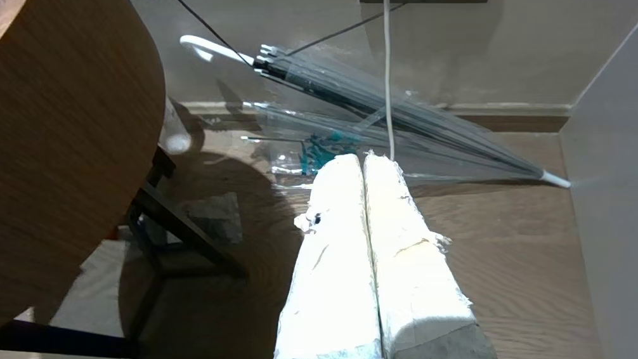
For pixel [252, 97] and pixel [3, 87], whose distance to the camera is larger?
pixel [252, 97]
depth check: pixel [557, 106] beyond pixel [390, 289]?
yep
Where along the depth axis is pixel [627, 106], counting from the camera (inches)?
22.8 inches
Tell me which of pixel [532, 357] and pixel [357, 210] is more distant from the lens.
pixel [532, 357]
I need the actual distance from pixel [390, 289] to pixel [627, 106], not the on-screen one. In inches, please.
26.3 inches
